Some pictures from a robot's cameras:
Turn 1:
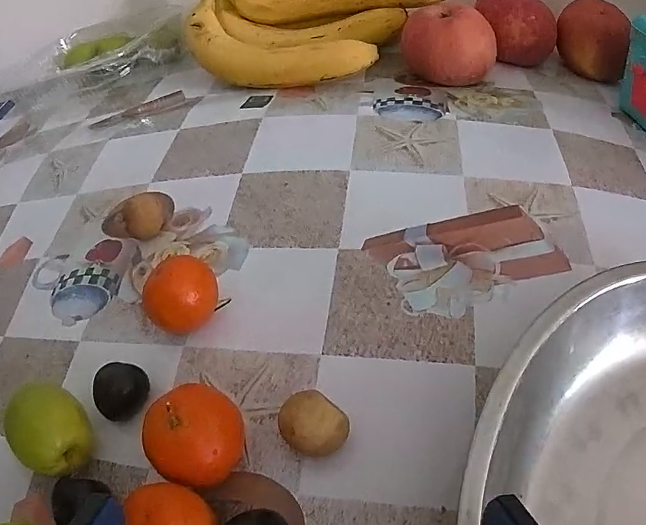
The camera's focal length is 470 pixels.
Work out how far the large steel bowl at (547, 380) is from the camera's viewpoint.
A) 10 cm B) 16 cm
B) 16 cm
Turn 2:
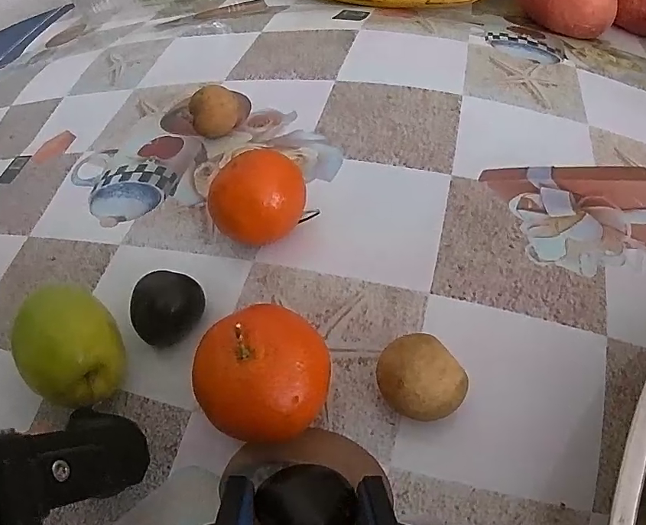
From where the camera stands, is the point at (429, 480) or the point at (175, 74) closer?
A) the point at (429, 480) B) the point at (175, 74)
A) the point at (429, 480)
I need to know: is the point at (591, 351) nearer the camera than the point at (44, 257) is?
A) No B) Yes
B) Yes
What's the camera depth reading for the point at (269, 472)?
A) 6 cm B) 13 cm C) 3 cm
B) 13 cm
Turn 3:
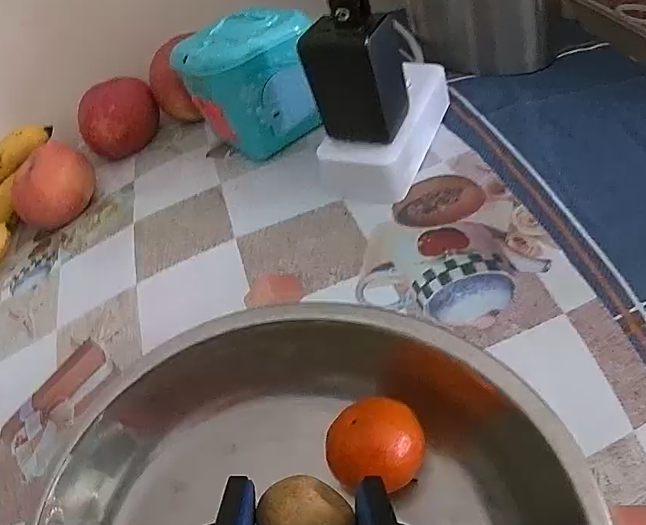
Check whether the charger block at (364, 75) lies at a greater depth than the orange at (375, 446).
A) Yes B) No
A) Yes
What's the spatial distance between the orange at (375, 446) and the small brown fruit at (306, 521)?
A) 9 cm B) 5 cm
B) 5 cm
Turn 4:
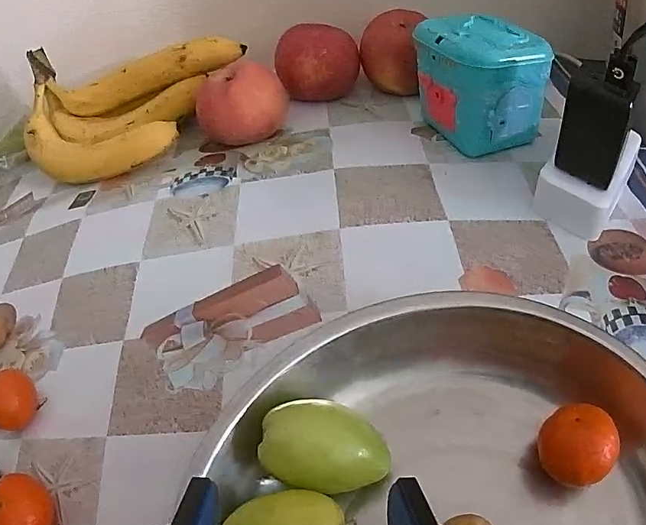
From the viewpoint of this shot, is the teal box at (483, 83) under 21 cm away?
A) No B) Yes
A) No
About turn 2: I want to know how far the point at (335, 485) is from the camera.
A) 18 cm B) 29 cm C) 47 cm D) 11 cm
D) 11 cm
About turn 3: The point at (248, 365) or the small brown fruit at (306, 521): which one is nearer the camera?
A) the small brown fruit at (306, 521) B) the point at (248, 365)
A) the small brown fruit at (306, 521)
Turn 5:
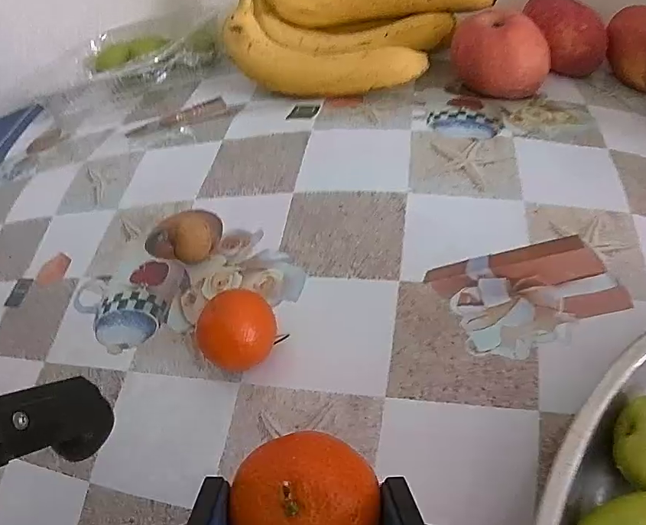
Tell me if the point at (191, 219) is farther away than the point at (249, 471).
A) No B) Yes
B) Yes
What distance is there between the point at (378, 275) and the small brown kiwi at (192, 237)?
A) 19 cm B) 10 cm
B) 10 cm
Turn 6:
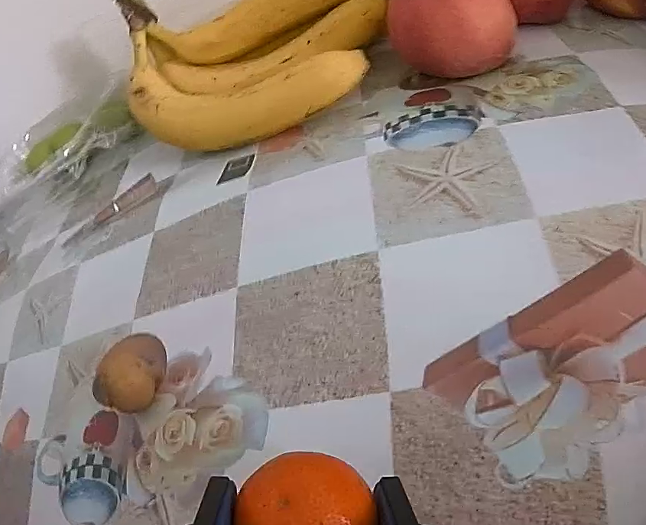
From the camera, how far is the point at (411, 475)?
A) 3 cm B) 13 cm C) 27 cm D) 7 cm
B) 13 cm
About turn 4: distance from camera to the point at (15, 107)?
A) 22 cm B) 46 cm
B) 46 cm
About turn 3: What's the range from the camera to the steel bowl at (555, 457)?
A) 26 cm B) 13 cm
B) 13 cm
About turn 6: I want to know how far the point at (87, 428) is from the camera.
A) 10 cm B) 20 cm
B) 20 cm
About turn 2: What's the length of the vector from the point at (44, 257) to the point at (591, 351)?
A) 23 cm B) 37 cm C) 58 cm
A) 23 cm
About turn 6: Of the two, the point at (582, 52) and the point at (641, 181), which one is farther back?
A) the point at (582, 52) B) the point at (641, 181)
A) the point at (582, 52)
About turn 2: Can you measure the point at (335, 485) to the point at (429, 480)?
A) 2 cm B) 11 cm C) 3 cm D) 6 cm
C) 3 cm
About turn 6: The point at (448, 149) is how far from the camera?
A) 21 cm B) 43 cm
A) 21 cm
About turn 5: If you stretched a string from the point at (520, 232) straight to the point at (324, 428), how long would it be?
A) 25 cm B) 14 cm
B) 14 cm
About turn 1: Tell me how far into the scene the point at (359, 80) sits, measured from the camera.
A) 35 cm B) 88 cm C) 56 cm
A) 35 cm
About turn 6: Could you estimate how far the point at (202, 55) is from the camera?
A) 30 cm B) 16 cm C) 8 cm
A) 30 cm
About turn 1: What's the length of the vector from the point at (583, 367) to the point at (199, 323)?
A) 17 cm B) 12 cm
A) 17 cm
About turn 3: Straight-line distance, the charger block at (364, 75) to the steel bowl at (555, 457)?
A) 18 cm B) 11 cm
A) 18 cm
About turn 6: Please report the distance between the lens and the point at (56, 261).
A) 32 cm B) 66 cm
A) 32 cm
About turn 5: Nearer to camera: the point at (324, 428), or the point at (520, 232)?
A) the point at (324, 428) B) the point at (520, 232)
A) the point at (324, 428)
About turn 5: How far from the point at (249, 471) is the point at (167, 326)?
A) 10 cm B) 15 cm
B) 15 cm
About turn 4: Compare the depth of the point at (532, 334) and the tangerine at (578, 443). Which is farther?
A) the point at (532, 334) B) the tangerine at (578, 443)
A) the point at (532, 334)
